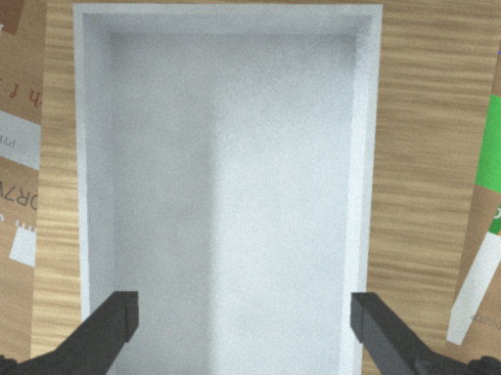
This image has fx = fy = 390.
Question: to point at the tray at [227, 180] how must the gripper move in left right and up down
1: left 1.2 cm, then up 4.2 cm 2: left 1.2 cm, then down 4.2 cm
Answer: 1

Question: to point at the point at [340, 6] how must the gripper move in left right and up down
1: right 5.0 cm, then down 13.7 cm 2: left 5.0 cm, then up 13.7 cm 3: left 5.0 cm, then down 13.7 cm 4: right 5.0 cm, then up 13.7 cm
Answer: 4

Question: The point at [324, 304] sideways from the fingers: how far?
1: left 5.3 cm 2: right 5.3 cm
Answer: 2

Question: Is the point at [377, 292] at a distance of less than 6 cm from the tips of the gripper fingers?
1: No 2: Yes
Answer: 1

